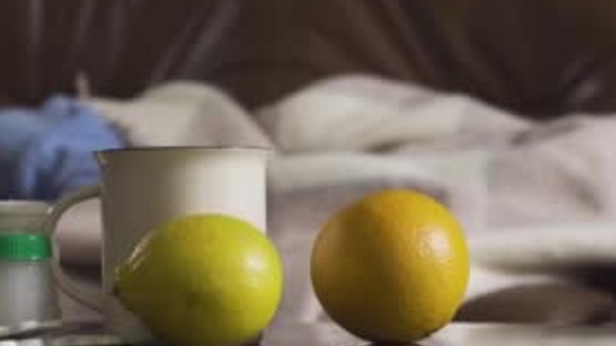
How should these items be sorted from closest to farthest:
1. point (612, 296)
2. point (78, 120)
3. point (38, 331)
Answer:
point (38, 331)
point (612, 296)
point (78, 120)

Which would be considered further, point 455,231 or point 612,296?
point 612,296

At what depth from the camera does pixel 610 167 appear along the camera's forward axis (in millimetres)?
1826

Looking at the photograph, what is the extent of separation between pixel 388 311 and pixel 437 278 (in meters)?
0.03

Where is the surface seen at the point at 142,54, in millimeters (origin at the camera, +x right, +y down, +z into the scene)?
(-257, -185, 2221)

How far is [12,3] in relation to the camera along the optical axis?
2.27 metres

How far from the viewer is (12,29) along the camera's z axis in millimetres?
2256

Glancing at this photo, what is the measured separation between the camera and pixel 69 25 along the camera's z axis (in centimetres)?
225

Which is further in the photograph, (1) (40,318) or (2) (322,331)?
(2) (322,331)

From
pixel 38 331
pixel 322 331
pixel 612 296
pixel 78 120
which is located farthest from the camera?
pixel 78 120

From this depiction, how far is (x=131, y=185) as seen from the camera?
823mm

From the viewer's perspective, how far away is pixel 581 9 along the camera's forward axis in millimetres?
2102

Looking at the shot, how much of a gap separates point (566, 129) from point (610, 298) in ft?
1.17

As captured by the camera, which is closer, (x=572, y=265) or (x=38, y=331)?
(x=38, y=331)

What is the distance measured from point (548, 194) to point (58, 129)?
66cm

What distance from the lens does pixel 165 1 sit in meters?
2.23

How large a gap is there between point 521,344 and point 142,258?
25 centimetres

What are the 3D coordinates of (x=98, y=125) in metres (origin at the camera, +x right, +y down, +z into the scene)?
(-0.29, -0.07, 2.00)

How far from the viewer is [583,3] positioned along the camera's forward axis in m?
2.10

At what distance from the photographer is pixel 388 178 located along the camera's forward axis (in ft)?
5.68

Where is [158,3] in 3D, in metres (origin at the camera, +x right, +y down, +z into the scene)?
(-0.23, -0.27, 2.23)

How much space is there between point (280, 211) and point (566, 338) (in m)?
0.83

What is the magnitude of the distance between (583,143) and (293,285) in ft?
1.77
